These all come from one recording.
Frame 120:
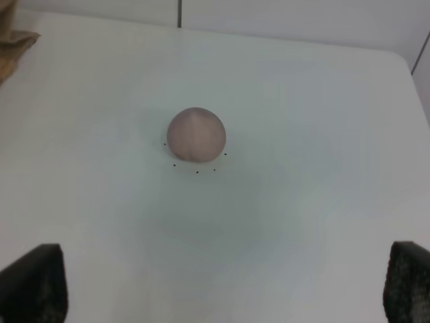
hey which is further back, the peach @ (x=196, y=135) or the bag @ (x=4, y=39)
The bag.

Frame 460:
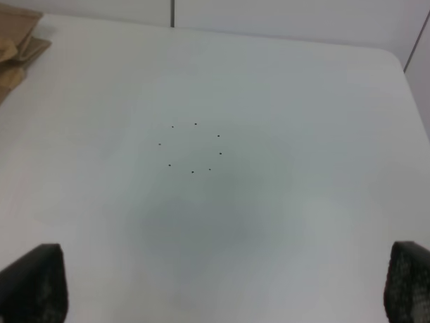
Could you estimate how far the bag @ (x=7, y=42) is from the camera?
586 millimetres.

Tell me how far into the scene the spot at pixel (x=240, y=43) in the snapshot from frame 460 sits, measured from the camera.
688 millimetres.

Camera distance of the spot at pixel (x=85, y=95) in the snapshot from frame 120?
578 millimetres.

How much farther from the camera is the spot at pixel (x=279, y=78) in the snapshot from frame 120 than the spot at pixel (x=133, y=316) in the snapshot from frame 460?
251 millimetres.

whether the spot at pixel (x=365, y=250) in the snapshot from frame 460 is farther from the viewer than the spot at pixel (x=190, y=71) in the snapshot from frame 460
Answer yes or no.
No.

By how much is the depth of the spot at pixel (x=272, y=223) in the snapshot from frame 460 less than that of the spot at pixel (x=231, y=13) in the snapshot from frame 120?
242 millimetres.

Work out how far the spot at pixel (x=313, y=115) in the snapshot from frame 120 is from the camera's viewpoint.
582 millimetres.

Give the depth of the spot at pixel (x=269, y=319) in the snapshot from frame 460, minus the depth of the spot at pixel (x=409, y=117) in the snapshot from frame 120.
-205 millimetres.

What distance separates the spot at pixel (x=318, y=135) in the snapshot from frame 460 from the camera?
554 millimetres.

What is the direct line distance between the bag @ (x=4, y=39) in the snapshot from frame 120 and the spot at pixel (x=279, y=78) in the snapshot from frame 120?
385 millimetres.

